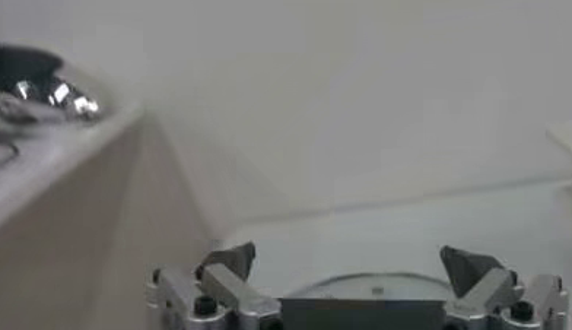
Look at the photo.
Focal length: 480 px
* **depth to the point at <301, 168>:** 67.9 cm
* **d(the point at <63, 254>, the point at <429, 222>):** 55.6 cm
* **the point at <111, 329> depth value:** 82.2 cm
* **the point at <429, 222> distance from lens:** 60.7 cm
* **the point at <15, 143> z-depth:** 56.3 cm
